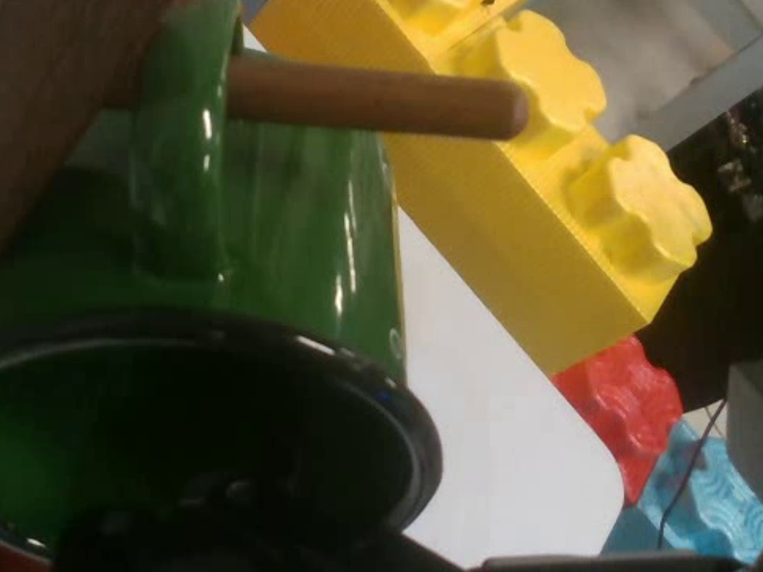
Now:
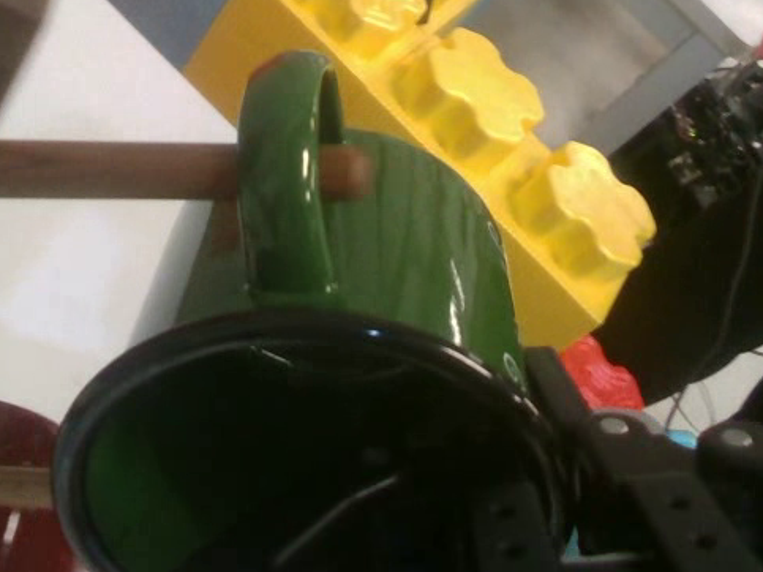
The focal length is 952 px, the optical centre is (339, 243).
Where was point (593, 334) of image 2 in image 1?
[637, 333]
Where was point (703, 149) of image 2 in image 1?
[755, 157]
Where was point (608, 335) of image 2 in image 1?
[654, 336]
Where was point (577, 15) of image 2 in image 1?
[634, 11]
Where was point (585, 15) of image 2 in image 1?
[642, 12]
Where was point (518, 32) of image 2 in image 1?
[573, 24]
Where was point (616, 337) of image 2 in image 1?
[661, 339]
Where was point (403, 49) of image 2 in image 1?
[468, 28]
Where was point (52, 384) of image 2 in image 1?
hidden
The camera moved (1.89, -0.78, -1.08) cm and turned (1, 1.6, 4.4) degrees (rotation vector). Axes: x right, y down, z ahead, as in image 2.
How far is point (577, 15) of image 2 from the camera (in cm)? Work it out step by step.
Match in image 1: (634, 11)
Lens distortion: small
Without the rotation = (634, 11) rotated by (-1, -1.6, -4.4) degrees = (586, 10)
Disparity in x = 586 - 577 = 9 px, too small to triangulate
Depth by eye: about 232.3 cm
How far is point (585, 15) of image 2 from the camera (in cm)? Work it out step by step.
Match in image 1: (642, 12)
Lens distortion: small
Without the rotation = (642, 12) rotated by (-1, -1.6, -4.4) degrees = (594, 10)
Disparity in x = 594 - 585 = 9 px, too small to triangulate
Depth by eye: about 234.3 cm
